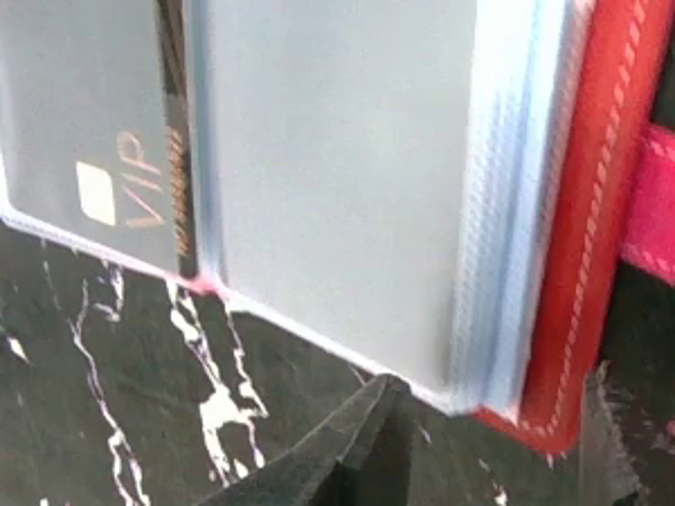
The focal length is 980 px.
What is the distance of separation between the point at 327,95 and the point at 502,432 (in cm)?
6.8

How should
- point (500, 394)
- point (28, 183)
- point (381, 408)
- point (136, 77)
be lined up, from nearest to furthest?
point (381, 408)
point (500, 394)
point (136, 77)
point (28, 183)

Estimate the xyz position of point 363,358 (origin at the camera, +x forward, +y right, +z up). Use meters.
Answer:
(0.172, 0.005, -0.018)

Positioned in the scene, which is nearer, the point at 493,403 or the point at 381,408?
the point at 381,408

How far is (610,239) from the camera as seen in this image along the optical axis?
141mm

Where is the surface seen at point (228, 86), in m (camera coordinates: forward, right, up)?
(0.168, -0.017, 0.027)

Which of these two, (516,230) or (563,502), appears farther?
(563,502)

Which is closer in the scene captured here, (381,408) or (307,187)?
(381,408)

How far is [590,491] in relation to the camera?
0.164 m

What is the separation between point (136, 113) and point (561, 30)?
8.6 centimetres

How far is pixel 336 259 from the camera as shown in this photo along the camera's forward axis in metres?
0.167

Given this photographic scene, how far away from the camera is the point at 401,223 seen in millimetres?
154

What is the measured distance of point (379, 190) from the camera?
15.5cm

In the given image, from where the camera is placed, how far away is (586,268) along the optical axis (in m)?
0.144

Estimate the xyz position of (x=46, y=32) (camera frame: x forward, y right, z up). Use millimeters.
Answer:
(193, -52, 40)

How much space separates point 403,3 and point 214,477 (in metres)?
0.141

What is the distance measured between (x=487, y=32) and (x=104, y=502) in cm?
19.5

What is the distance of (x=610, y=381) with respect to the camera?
0.462ft

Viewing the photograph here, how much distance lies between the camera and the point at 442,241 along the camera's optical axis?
150mm

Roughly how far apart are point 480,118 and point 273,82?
0.126 feet

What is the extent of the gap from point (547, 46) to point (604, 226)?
28mm

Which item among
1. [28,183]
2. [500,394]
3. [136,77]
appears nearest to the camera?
[500,394]

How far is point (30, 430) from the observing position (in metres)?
0.290
